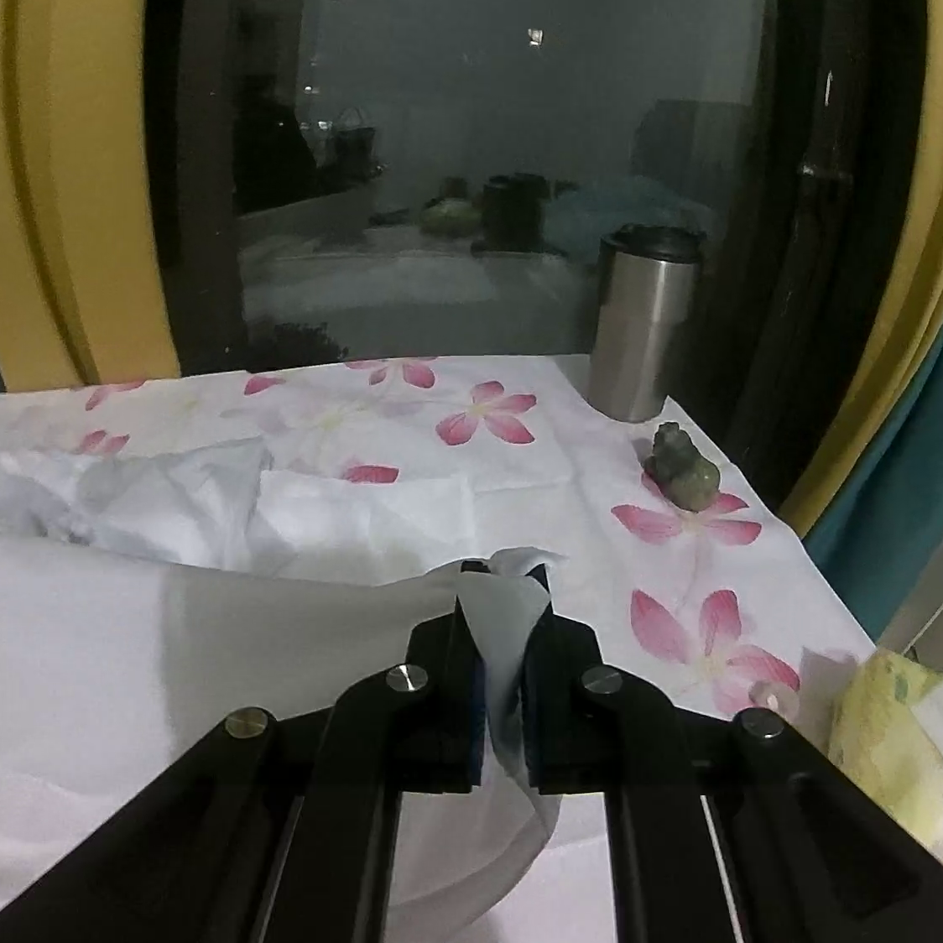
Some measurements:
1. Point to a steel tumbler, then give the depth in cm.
(643, 330), 38cm
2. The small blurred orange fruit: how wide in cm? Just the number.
not in frame
